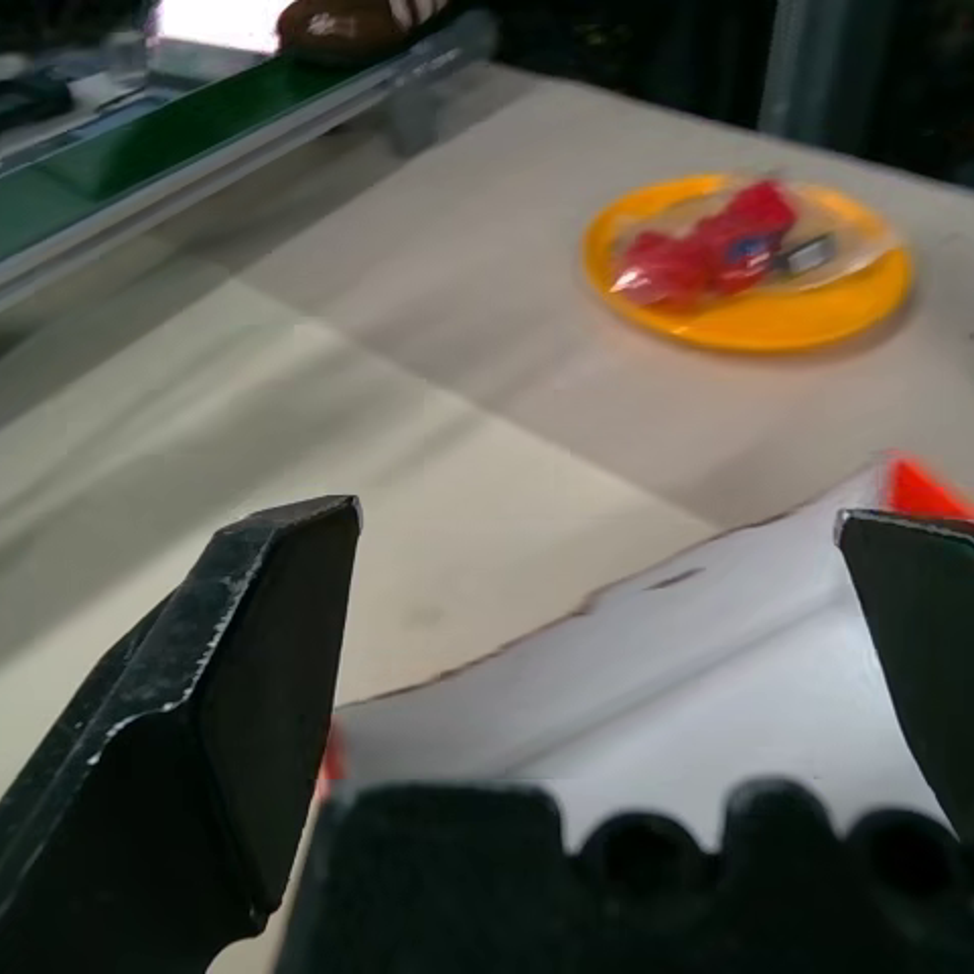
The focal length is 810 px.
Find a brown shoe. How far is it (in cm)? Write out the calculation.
Pixel: (325, 31)
Opposite edges: (279, 33), (427, 33)
Size in pixels = 427 - 279 = 148 px
Actual size ~ 10.1 cm
Depth = focal length * actual size / size in pixels = 810 * 10.1 / 148 = 55.3 cm
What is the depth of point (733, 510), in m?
0.360
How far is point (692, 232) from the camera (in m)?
0.474
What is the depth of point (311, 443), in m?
0.404
